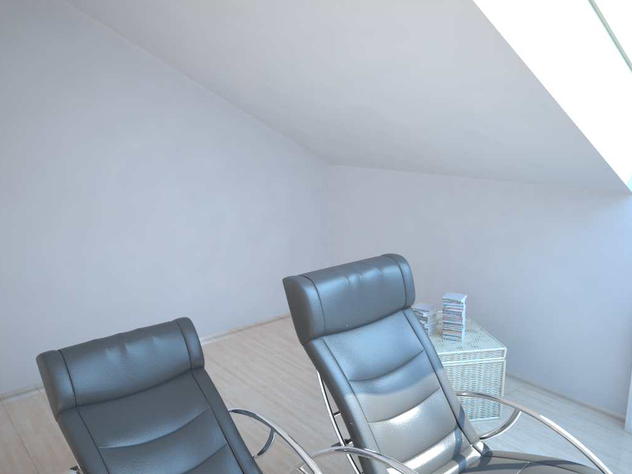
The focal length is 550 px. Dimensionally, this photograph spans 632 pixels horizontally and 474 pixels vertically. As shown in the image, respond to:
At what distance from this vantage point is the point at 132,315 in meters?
4.52

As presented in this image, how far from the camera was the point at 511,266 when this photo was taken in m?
4.14

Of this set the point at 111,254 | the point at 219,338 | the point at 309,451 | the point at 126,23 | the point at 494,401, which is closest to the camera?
the point at 494,401

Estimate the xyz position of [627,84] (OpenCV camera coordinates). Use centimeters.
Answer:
(176, -86, 311)

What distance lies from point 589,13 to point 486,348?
6.63ft

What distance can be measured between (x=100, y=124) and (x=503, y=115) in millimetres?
2858

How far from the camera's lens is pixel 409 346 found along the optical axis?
281cm

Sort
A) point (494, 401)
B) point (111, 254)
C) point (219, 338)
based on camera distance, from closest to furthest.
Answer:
point (494, 401) → point (111, 254) → point (219, 338)

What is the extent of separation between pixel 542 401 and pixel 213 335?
281cm

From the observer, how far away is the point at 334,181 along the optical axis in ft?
18.2

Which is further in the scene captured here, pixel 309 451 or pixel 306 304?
pixel 309 451

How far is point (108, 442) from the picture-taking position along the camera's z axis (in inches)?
93.2

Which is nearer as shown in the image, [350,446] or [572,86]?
[350,446]

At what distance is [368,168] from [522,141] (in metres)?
2.04

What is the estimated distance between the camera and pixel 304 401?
12.9 ft

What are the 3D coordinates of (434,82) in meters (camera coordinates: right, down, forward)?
(0.63, -0.82, 2.94)

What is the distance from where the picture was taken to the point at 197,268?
484 cm

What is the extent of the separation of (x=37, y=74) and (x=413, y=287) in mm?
2937

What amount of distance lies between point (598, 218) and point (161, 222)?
326cm

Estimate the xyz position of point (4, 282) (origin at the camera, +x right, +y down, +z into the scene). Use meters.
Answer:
(-2.20, 0.32, 3.87)

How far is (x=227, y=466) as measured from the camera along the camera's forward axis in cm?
246

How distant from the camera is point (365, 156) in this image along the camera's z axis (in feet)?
15.9

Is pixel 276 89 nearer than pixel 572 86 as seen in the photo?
No
